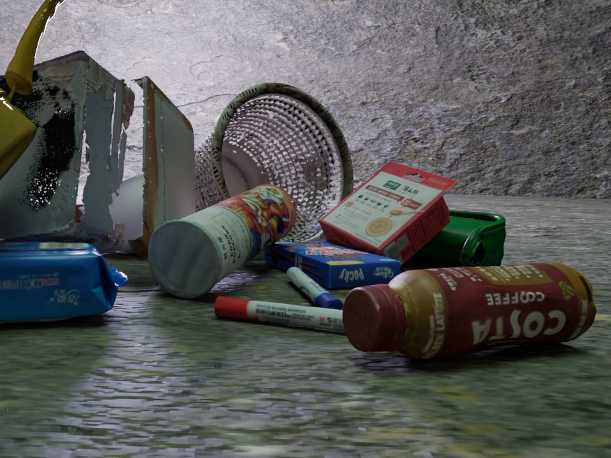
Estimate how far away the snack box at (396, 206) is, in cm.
69.5
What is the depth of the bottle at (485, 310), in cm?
38.6
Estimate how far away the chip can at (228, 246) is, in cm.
59.7
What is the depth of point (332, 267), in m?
0.64
